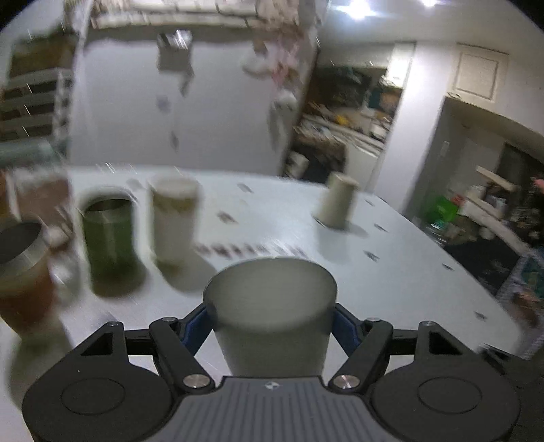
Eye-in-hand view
**Question:** Which lies at the greater depth: the point at (137, 301) or the point at (173, 283)?
**Answer:** Between the point at (137, 301) and the point at (173, 283), the one lying at greater depth is the point at (173, 283).

**Question:** If you stretched a string from the point at (242, 386) straight to the green can at (108, 234), how long would it be?
**Answer:** The point at (242, 386) and the green can at (108, 234) sit about 9.4 inches from each other.

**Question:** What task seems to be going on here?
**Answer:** Picking up or placing an object

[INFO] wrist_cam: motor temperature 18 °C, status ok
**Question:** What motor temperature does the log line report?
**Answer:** 18 °C

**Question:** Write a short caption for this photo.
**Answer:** A gripper's black fingers close around a dark, tapered object above a white table.

**Question:** Estimate the camera's range to the point at (242, 386).
**Answer:** The camera sees the point at (242, 386) at a depth of 2.3 inches.

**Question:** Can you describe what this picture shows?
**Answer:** In a blurry indoor room, a gripper with two black fingers is at a dark, rounded object, with several cups or cans standing on a pale table behind it.

